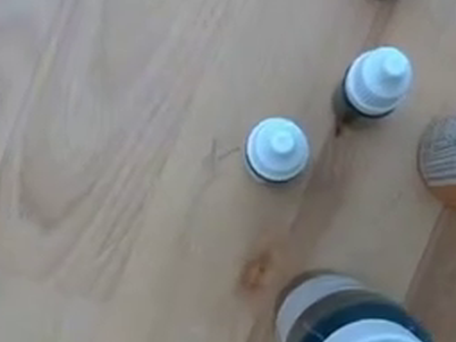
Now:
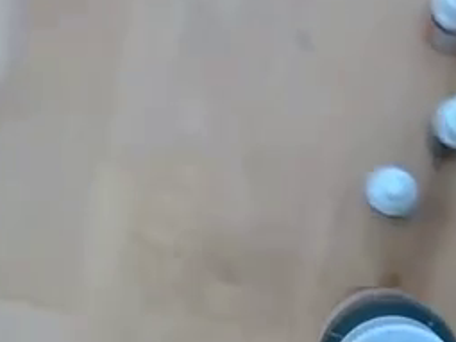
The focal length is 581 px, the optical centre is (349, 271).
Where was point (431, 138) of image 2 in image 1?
[339, 95]
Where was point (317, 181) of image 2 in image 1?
[186, 117]
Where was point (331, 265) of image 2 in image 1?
[186, 228]
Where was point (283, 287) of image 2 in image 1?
[118, 244]
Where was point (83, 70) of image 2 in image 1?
out of view
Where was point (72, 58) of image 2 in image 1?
out of view
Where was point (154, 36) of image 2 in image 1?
out of view
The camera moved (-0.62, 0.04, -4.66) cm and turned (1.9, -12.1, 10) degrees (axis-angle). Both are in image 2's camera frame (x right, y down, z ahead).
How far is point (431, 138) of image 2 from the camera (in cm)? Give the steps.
Same point in image 1: (339, 95)
Lens distortion: small
Without the rotation = (339, 95) rotated by (-1.9, 12.1, -10) degrees = (433, 107)
Shift in y = 107 - 138 = -31 px
Pixels from centre = 107 - 271 = -164 px
Depth = (focal length × move down - pixels from centre × move ahead) / shift = (581 × 0.04 - (-164) × (-4.66)) / (-31) = (23.24 - 764.24) / (-31) = -741 / (-31) = 23.9 cm
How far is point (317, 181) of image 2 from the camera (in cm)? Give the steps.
Same point in image 1: (186, 117)
Lens distortion: small
Without the rotation = (186, 117) rotated by (-1.9, 12.1, -10) degrees = (292, 162)
Shift in x = 292 - 317 = -25 px
Pixels from centre = 292 - 349 = -57 px
Depth = (focal length × move right - pixels from centre × move ahead) / shift = (581 × (-0.62) - (-57) × (-4.66)) / (-25) = (-360.22 - 265.62) / (-25) = -625.84 / (-25) = 25.0 cm
